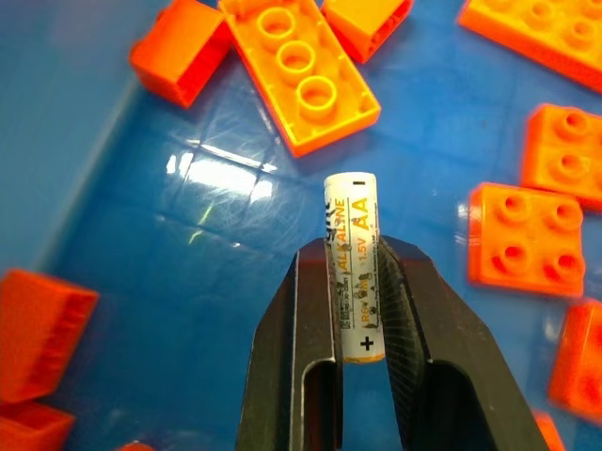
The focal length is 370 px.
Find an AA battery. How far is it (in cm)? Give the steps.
Position in the image: (355, 263)
Edge pixels: (349, 172), (357, 361)
Apparent size = √((357 − 349)² + (361 − 172)²) = 189 px
Real size ≈ 4.9 cm
Depth = focal length × real size ÷ apparent size = 370 × 4.9 ÷ 189 = 9.6 cm
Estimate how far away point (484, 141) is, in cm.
13.5
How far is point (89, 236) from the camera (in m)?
0.118
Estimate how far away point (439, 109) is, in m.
0.138
